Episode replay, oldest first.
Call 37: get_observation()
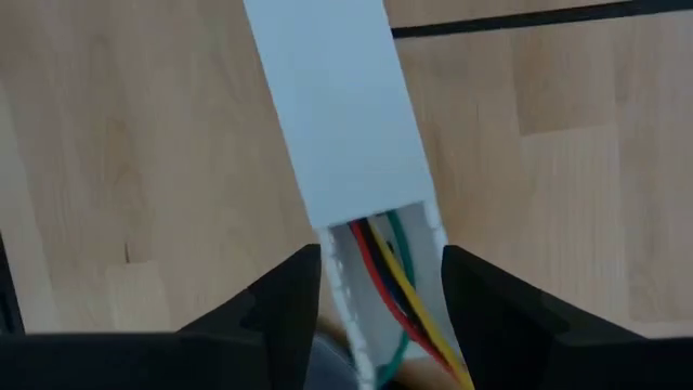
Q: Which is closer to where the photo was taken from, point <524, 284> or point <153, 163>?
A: Point <524, 284>.
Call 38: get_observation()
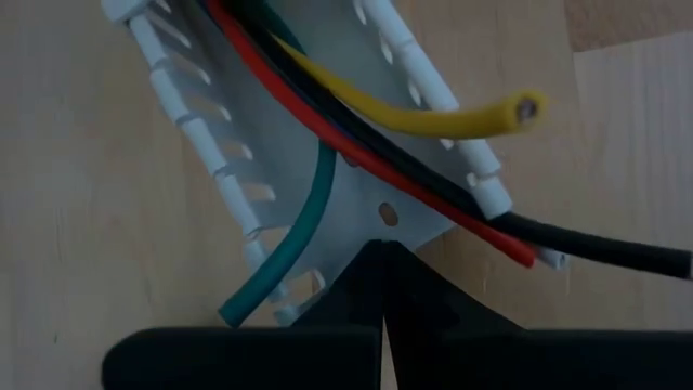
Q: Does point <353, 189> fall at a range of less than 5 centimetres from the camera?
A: No
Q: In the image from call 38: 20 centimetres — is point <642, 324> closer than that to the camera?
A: Yes
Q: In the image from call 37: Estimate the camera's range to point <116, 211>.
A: That's 22.2 centimetres.
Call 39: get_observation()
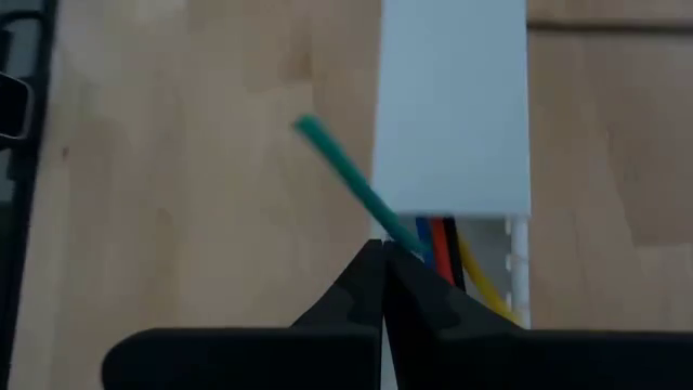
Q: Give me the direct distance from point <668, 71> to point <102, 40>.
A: 34.2 centimetres or so.
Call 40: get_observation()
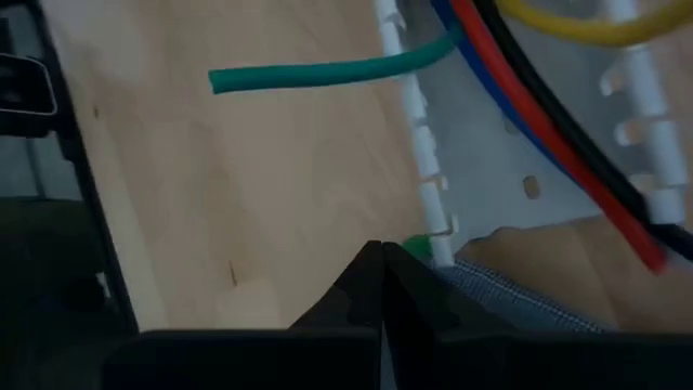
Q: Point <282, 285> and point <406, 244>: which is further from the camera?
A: Probably point <282, 285>.
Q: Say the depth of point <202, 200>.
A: Its depth is about 19.4 centimetres.
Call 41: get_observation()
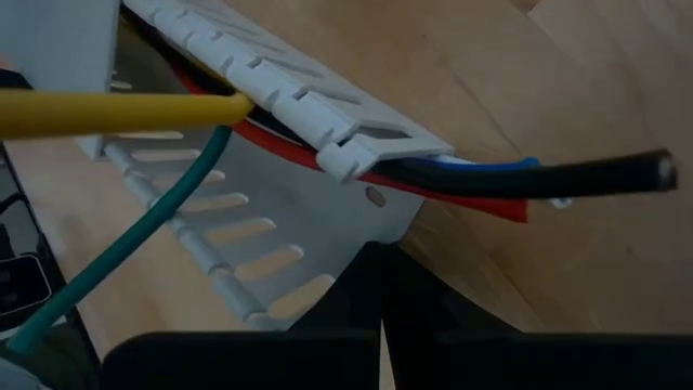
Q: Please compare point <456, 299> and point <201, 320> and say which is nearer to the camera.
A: Point <456, 299>, it seems.
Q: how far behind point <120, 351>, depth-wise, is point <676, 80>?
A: 3.3 centimetres more distance.
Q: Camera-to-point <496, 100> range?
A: Close to 8.6 centimetres.
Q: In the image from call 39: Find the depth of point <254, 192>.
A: The camera is 19.3 centimetres from point <254, 192>.
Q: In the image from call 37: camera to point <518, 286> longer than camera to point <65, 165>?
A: No
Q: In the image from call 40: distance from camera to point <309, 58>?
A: It's about 16.0 centimetres away.
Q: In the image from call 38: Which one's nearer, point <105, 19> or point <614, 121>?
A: Looks like point <614, 121>.
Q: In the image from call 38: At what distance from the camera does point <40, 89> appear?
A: Estimated at 13.7 centimetres.
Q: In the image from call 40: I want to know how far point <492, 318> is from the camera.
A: That's 6.1 centimetres.
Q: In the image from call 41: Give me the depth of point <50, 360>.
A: 25.9 centimetres, roughly.
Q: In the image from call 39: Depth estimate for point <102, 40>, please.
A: Around 25.4 centimetres.
